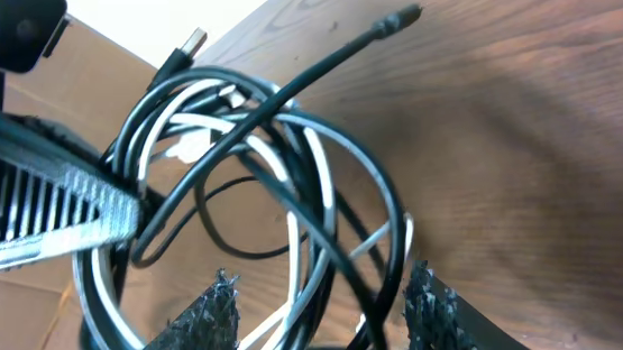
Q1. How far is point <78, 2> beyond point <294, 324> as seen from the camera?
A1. around 698 millimeters

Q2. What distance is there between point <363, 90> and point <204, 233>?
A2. around 257 millimeters

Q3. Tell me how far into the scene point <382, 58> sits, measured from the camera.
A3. around 338 millimeters

